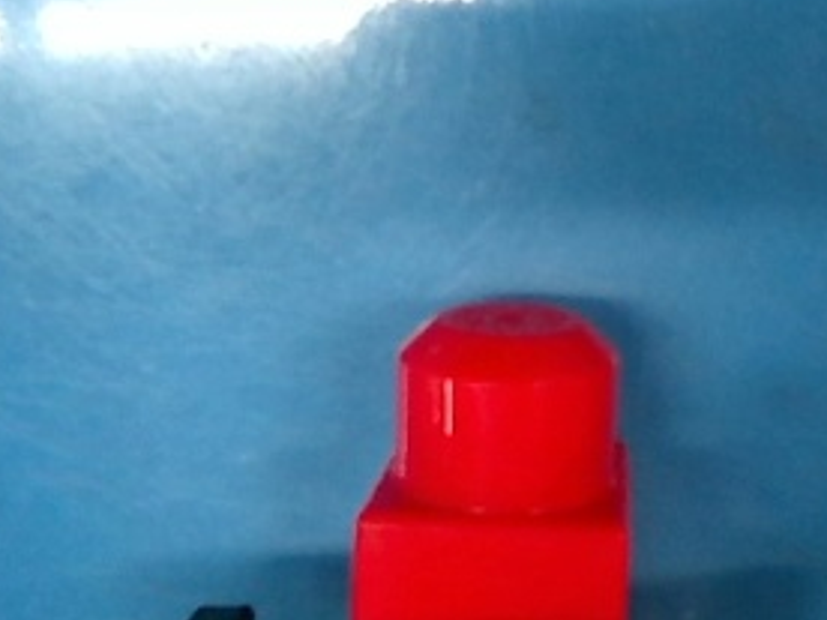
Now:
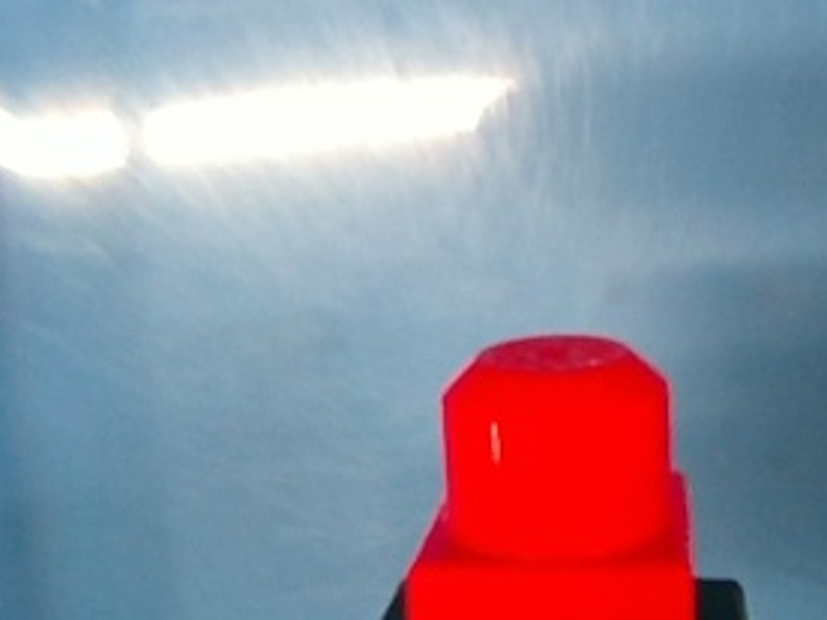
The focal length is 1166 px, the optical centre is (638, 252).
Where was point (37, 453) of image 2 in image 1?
out of view
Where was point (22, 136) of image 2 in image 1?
out of view
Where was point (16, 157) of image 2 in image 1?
out of view
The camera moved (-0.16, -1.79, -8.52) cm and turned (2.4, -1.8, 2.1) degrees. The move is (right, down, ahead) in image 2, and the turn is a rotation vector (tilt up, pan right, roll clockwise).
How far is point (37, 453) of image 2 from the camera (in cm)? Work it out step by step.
Match in image 1: out of view, so can't triangulate
Depth ≈ 24.2 cm
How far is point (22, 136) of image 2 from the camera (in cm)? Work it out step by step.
Match in image 1: out of view, so can't triangulate
Depth ≈ 23.5 cm
